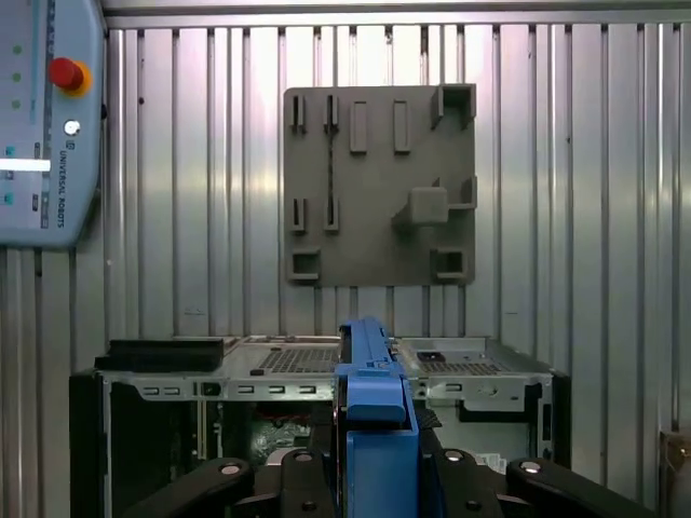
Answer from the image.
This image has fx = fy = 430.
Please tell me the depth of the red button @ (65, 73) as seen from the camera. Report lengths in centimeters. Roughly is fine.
It's 42 centimeters away.
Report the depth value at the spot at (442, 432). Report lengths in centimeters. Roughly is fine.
Its depth is about 32 centimeters.
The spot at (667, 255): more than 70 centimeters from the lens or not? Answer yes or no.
no
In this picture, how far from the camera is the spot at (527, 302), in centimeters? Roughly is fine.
48 centimeters or so.
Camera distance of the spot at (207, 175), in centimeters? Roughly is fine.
It's 48 centimeters away.
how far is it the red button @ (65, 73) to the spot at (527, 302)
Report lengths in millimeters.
Around 537 millimeters.
